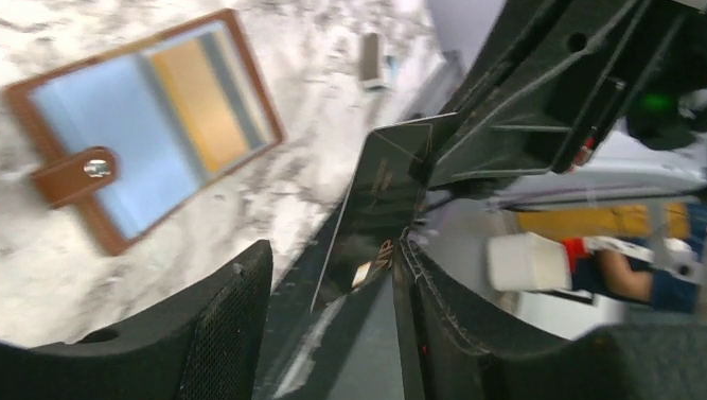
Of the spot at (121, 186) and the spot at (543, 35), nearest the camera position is the spot at (543, 35).
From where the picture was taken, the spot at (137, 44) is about 282mm away.
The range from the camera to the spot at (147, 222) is 276mm.
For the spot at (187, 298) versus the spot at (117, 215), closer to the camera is the spot at (187, 298).
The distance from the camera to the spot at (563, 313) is 2457mm.
